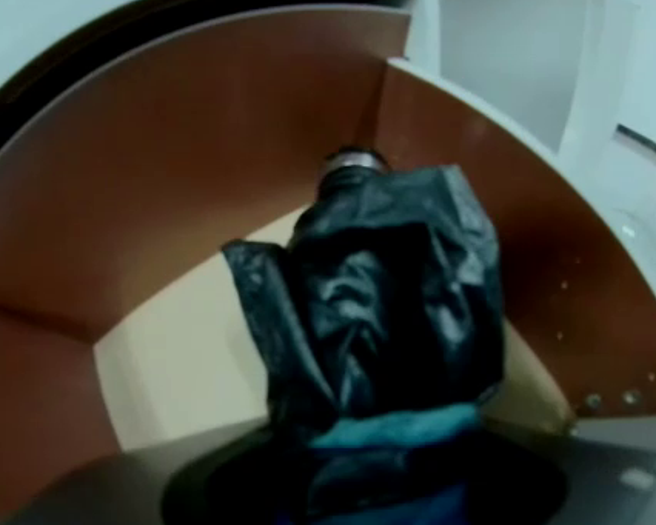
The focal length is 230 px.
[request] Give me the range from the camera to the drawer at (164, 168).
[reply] Roughly 4.2 in.
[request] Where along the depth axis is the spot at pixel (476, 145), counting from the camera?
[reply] Roughly 4.1 in.
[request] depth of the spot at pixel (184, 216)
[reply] Roughly 5.2 in.
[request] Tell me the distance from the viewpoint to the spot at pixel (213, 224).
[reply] Roughly 5.8 in.
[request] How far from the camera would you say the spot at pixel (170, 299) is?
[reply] Roughly 5.8 in.
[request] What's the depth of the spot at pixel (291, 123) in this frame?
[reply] Roughly 5.1 in.
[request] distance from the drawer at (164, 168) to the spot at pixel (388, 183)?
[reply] Roughly 4.3 in.
